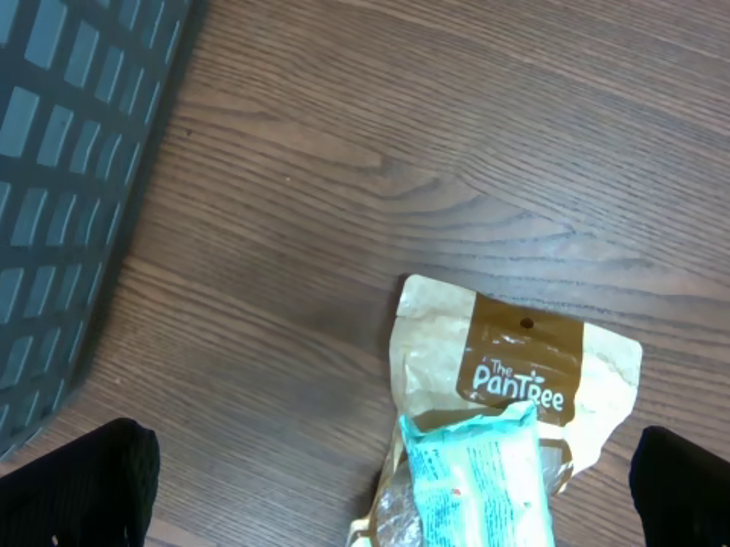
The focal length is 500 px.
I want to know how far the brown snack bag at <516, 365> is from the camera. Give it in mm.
279 mm or so.
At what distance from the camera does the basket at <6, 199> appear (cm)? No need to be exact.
That's 19 cm.
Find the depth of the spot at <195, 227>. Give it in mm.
Somewhere near 332 mm.
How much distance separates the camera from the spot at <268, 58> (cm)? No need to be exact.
About 33 cm from the camera.
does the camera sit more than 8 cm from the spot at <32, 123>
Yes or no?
yes
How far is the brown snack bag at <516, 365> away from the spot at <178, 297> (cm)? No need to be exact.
22 cm
